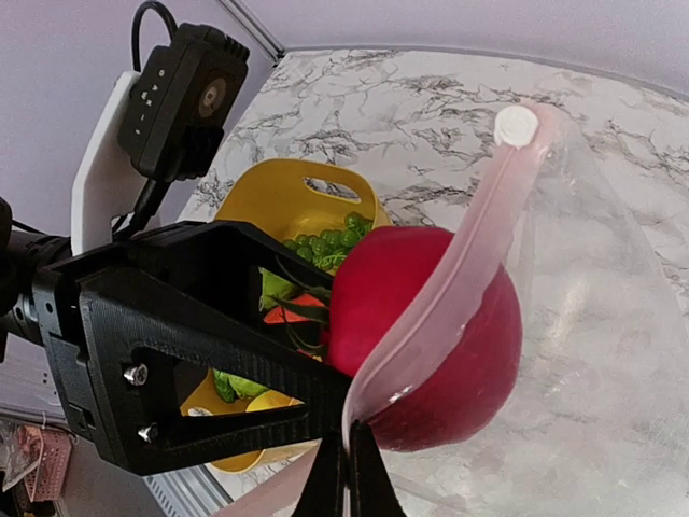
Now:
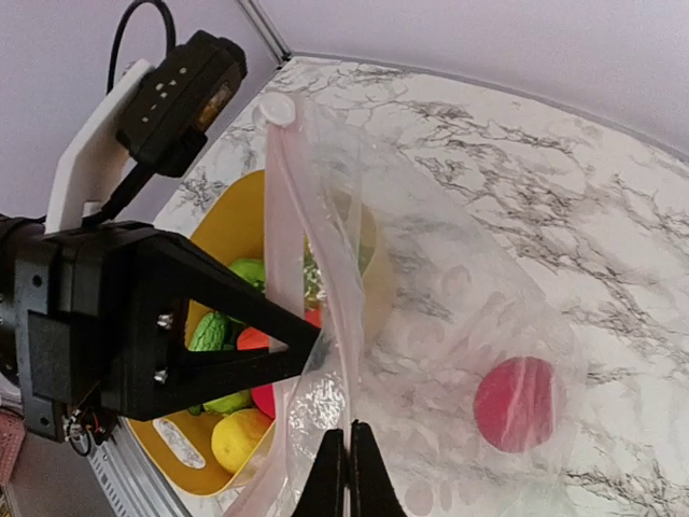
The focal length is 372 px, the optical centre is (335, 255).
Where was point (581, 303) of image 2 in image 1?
[588, 249]
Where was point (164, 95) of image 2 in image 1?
moved
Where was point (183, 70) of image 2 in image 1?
[162, 72]
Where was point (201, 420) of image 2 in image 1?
[235, 406]
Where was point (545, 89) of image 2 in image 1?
[530, 48]
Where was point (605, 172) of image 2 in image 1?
[598, 120]
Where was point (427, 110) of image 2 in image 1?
[419, 84]
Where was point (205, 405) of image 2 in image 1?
[236, 390]
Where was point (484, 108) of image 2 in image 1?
[474, 74]
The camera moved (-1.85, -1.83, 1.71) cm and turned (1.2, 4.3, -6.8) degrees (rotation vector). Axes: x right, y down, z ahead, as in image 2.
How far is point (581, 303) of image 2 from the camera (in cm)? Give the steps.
In image 1: (588, 249)
Lens distortion: too large to triangulate
Depth ≈ 30.8 cm
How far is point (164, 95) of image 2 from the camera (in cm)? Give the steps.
In image 1: it moved, so can't triangulate
Depth ≈ 10.6 cm
